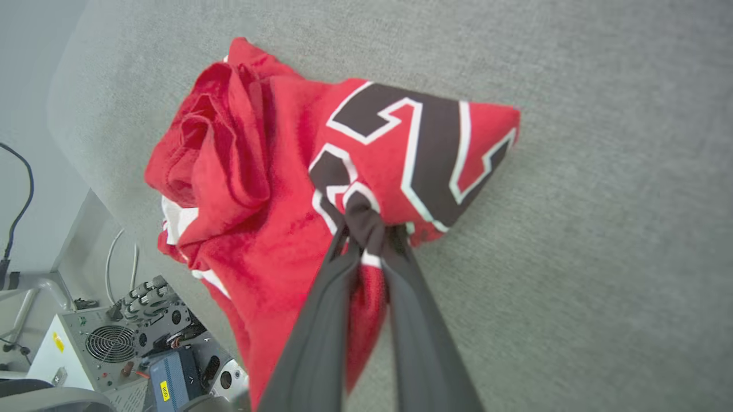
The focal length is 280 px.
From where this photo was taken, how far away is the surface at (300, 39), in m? 0.205 m
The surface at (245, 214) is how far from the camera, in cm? 14.8 cm
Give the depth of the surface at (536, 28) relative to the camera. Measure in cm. 14.7 cm
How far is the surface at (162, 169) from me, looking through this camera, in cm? 15.9 cm
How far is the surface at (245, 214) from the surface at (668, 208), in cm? 19.7 cm
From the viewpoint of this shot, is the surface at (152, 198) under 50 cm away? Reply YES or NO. YES
